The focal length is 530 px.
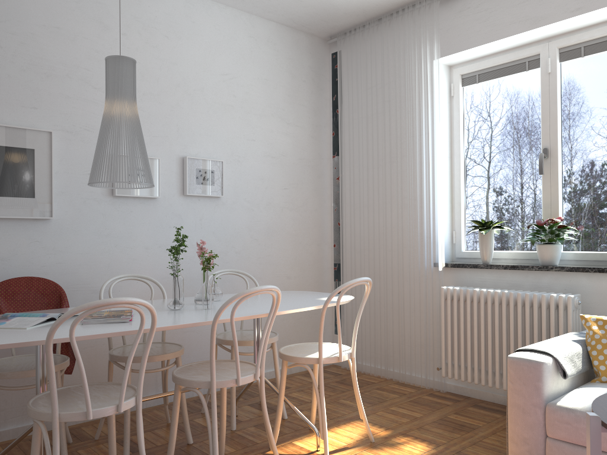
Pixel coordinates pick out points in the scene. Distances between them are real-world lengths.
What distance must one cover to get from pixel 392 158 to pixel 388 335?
139 cm

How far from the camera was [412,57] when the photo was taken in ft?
13.0

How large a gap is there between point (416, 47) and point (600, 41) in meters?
1.21

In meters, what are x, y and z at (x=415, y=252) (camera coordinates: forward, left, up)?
(3.95, -0.84, -0.12)

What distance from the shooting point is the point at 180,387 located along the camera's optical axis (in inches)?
93.7

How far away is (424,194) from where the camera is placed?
3.91 meters

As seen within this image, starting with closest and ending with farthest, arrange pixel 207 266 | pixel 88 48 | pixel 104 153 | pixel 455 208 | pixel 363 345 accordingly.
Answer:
pixel 104 153
pixel 207 266
pixel 88 48
pixel 455 208
pixel 363 345

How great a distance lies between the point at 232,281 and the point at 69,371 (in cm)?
139

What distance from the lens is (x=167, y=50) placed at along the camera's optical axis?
3.67 metres

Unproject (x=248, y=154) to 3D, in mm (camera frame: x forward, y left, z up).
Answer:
(4123, 435, 642)

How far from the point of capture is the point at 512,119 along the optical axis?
373 centimetres

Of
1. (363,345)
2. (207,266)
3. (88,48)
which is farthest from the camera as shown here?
(363,345)

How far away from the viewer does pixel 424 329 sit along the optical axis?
154 inches

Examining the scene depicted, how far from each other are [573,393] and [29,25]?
3.46 meters

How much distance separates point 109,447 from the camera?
2216mm

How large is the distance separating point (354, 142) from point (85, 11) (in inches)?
86.6

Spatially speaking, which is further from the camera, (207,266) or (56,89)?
(56,89)

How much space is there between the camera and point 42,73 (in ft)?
10.3

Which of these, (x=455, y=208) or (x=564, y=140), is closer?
(x=564, y=140)

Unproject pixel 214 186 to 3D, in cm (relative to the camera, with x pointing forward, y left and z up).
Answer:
(386, 66, 37)

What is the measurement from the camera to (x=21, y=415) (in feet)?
9.94

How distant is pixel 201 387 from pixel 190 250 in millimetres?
1671
